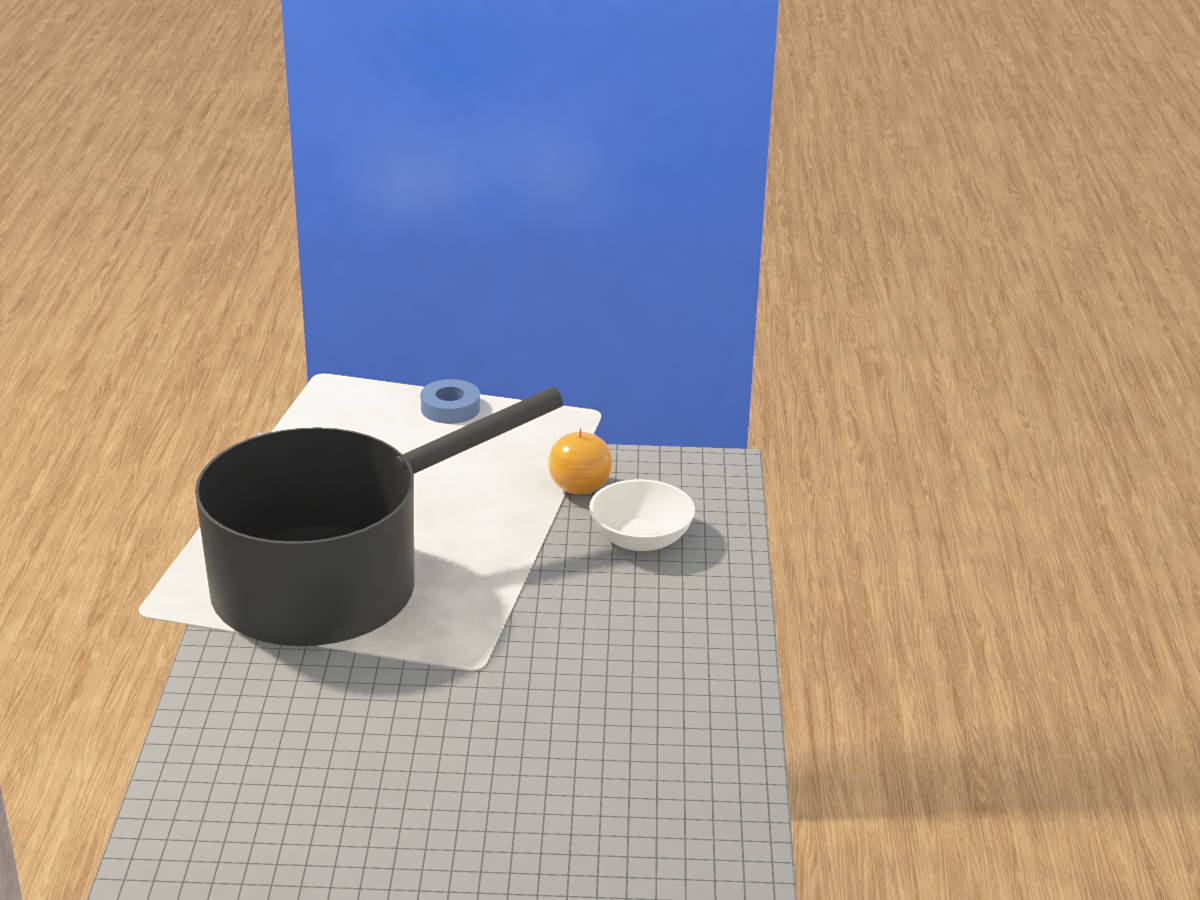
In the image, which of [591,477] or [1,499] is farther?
[1,499]

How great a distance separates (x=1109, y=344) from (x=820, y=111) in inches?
56.40

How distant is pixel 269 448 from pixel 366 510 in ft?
0.373

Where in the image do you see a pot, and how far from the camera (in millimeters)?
(319, 505), 1866 millimeters

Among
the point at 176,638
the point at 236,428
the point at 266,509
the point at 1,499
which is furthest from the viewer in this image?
the point at 236,428

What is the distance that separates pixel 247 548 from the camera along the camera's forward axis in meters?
1.668

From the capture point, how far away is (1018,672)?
10.171 feet

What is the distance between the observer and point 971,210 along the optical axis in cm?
467.9

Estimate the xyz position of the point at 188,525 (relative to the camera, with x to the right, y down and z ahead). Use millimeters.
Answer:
(-745, 137, 3420)

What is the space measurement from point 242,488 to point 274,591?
169mm

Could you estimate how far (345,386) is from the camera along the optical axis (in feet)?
6.976

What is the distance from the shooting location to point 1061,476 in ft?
11.886

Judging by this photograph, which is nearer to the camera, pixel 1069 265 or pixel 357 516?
pixel 357 516

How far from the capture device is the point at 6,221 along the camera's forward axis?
451.2 cm

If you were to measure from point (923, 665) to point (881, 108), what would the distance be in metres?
2.527

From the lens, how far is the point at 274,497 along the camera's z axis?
1.848m

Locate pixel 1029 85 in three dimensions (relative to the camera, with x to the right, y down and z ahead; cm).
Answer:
(123.7, -105.0, 543.9)

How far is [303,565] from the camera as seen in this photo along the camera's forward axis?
5.475ft
